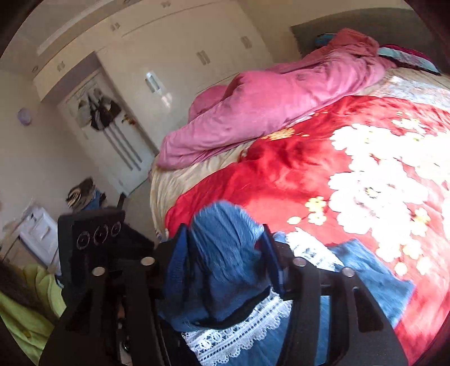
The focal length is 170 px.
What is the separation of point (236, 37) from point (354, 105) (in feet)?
8.00

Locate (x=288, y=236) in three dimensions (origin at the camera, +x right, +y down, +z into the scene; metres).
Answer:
(0.073, 0.058, 0.181)

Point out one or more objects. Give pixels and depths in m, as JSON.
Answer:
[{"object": "door", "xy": [112, 135], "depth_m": 2.233}, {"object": "pink duvet", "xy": [267, 101], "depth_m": 0.459}]

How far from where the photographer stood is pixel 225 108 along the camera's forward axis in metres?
0.49

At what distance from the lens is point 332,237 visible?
0.19m

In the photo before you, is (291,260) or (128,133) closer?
(291,260)

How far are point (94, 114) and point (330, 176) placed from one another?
2.98 metres

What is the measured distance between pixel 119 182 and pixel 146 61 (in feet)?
6.41

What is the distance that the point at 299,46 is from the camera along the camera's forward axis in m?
1.51

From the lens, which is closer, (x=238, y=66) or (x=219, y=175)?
(x=219, y=175)

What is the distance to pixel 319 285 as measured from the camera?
5.7 cm

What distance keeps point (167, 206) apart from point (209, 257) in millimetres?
432

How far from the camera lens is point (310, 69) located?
1.749 feet

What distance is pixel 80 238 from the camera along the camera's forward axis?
0.12m

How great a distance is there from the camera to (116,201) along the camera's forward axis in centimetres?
246.0

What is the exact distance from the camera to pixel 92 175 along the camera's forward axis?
2.17 metres

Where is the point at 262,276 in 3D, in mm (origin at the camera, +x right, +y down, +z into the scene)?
(26, 60, 101)

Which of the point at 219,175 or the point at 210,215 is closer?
the point at 210,215
